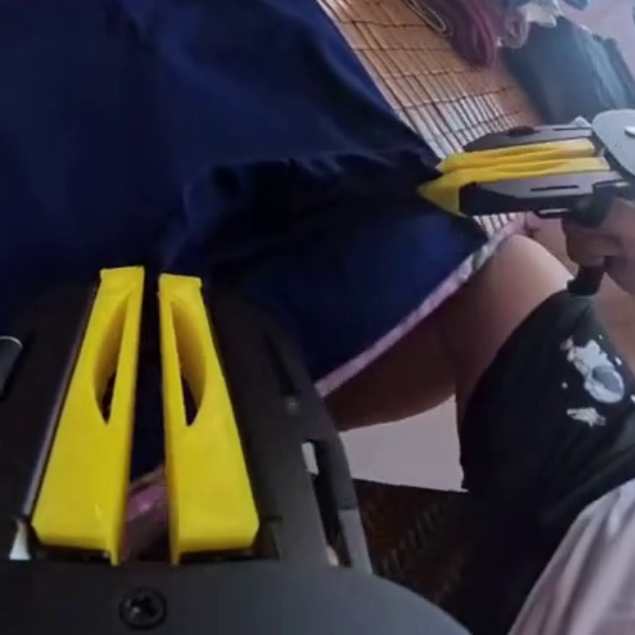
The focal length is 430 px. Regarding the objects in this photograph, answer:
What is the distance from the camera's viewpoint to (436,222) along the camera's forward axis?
0.42 metres

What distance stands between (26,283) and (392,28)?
0.58m

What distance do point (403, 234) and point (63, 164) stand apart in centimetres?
27.7

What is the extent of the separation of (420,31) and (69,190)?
604 millimetres

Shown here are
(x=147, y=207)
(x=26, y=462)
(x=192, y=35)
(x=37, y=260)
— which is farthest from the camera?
(x=192, y=35)

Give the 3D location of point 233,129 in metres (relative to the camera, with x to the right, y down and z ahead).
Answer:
(-0.055, -0.135, 0.290)

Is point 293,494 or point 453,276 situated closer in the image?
point 293,494

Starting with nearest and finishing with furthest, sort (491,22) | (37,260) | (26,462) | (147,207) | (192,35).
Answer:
(26,462)
(37,260)
(147,207)
(192,35)
(491,22)

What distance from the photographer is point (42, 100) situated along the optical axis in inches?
8.07

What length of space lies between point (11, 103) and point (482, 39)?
2.254 ft

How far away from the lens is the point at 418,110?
1.598 ft

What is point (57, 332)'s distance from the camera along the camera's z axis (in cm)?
8.3

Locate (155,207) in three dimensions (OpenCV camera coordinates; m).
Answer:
(-0.094, -0.065, 0.237)

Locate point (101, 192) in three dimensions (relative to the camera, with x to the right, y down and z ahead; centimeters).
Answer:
(-12.0, -7.2, 21.7)

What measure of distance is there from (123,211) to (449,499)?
1.573 feet

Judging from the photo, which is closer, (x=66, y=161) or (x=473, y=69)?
(x=66, y=161)

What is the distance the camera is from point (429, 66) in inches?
21.70

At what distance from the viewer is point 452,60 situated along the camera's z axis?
2.005ft

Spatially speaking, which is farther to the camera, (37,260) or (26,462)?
(37,260)

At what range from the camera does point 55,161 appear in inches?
8.00

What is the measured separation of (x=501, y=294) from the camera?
0.53 metres

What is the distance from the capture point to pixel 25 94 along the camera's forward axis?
0.20 metres

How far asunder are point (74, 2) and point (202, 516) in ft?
1.18
